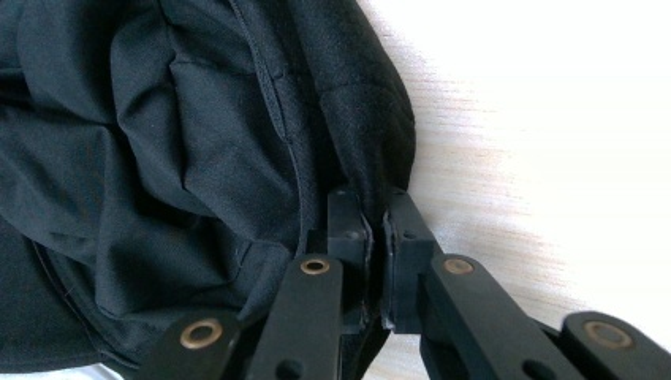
How far into the scene is the spot at (159, 119), counting from the camera, in millimetres?
105mm
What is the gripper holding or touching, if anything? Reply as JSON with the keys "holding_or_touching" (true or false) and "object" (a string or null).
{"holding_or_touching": true, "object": "dark fabric item"}
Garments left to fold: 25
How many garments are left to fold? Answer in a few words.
25 garments
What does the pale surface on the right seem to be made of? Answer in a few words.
Light wood or wood-look material
Estimate the real-world distance between the spot at (159, 119) and pixel (486, 263). (in millimetres)
125mm
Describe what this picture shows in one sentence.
A black two-fingered gripper pinches the edge of a dark, crumpled fabric item lying on a pale surface with a wood-like grain.
